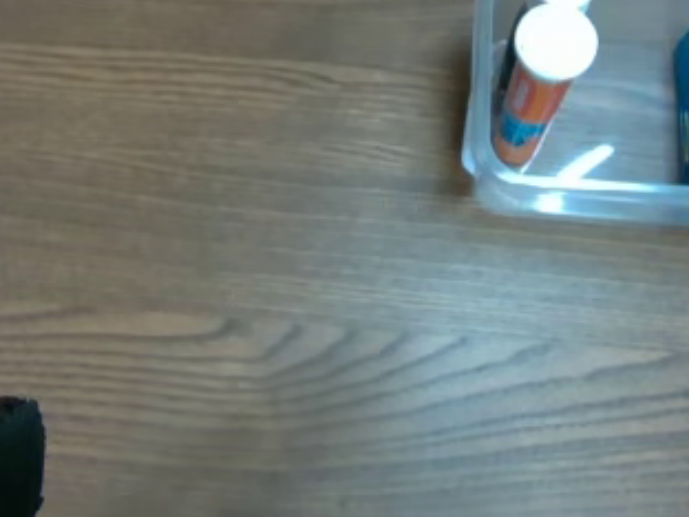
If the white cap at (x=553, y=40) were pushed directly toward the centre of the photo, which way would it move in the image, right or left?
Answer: Left
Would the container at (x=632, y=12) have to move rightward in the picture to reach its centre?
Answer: No
